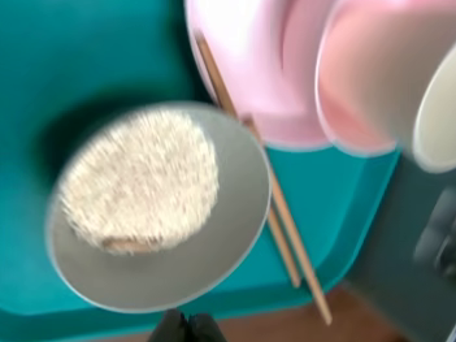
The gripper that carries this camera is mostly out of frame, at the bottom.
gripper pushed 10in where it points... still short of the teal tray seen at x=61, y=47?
no
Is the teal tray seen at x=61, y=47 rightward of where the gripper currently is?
no
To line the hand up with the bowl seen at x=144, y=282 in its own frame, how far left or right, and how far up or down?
2.6cm left, then 9.2cm down
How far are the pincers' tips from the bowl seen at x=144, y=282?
roughly 15.8cm
